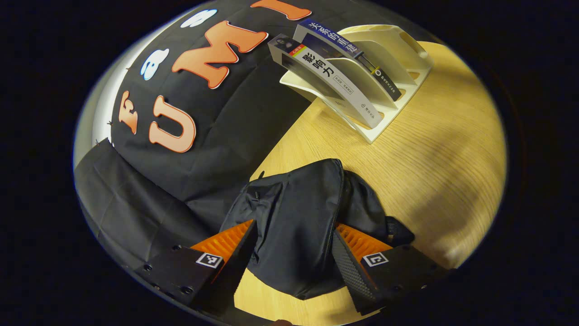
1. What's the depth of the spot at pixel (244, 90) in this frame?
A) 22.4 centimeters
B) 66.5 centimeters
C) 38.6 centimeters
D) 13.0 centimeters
C
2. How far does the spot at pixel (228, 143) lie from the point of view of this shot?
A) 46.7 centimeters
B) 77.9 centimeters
A
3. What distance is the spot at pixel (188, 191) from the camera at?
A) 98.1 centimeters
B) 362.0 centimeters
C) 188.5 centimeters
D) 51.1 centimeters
D
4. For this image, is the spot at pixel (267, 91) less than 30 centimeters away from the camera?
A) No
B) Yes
A
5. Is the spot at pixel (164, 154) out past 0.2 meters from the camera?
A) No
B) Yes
B
